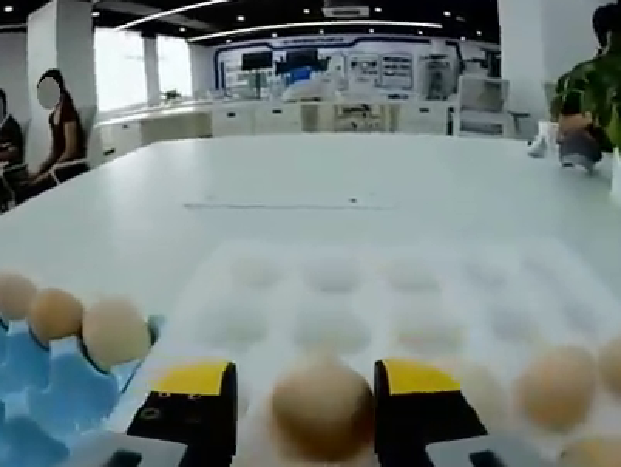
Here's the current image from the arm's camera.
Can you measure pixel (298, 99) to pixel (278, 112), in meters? About 0.282 meters
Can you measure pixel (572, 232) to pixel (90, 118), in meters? About 2.552 meters
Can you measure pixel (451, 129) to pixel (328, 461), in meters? About 2.798 meters
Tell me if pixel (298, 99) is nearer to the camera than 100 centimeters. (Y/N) N
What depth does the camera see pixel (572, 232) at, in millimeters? About 316 millimeters
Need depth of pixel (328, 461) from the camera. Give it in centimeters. About 9.9 centimeters
